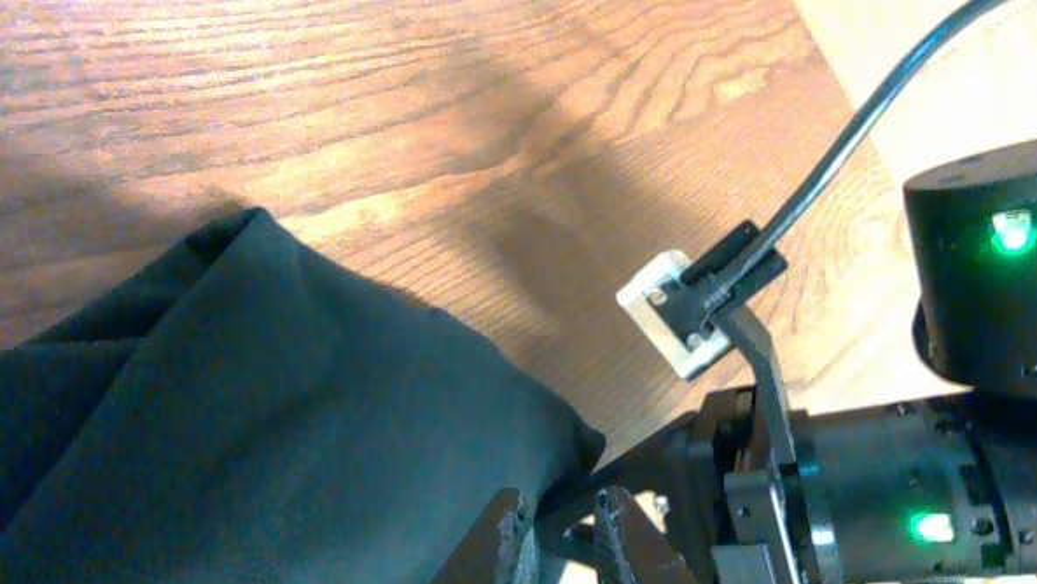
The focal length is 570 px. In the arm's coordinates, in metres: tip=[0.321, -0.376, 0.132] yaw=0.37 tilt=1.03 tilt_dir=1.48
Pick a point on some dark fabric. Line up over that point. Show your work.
Dark fabric: at (270, 429)
Going straight down, the gripper lands at: (341, 538)
Gap right in the picture ≈ -0.027 m
Gap up in the picture ≈ 0.032 m
Picture right, in the arm's axes = (cos(yaw), sin(yaw)) = (cos(0.37), sin(0.37)) = (0.932, 0.362)
Picture up, in the arm's axes = (-sin(yaw), cos(yaw)) = (-0.362, 0.932)
Move = gap right * picture right + gap up * picture up = -0.027 * (0.932, 0.362) + 0.032 * (-0.362, 0.932) = (-0.037, 0.020) m
Target = tip + move = (0.321, -0.376) + (-0.037, 0.020) = (0.284, -0.356) m
Length of the move = sqrt((-0.037)^2 + 0.020^2) = 0.042 m
Already lined up (within 0.02 m)? 0.042 >= 0.02, so no
